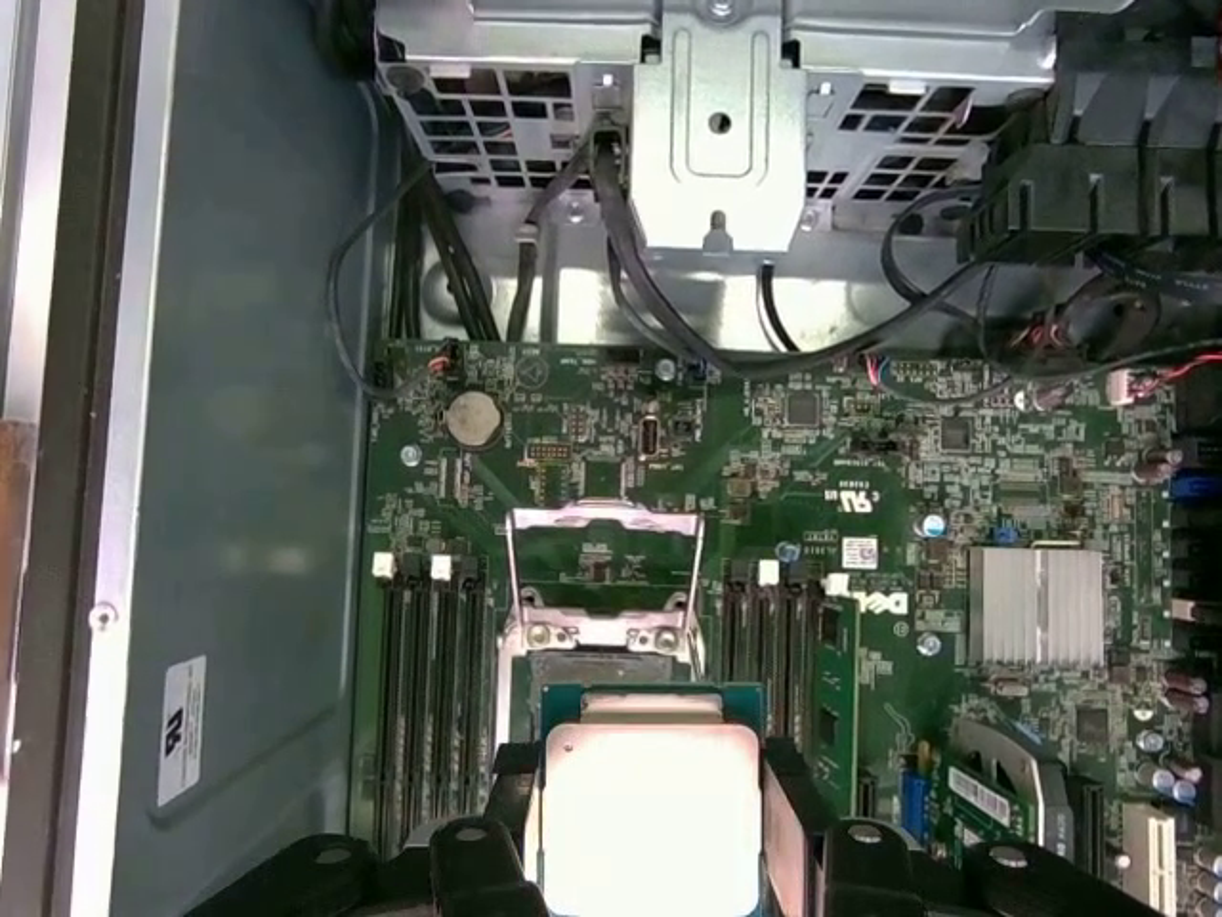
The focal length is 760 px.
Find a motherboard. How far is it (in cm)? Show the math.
Position in the image: (936, 577)
Opposite edges: (359, 598), (1171, 642)
Span in the image = √((1171 − 359)² + (642 − 598)²) = 813 px
Actual span ≈ 30.1 cm
Distance = focal length × actual span / span in the image = 760 × 30.1 / 813 = 28.1 cm
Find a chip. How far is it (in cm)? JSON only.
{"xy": [804, 411], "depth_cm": 28.5}
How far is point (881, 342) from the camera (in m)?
0.29
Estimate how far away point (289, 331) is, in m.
0.22
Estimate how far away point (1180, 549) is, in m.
0.28
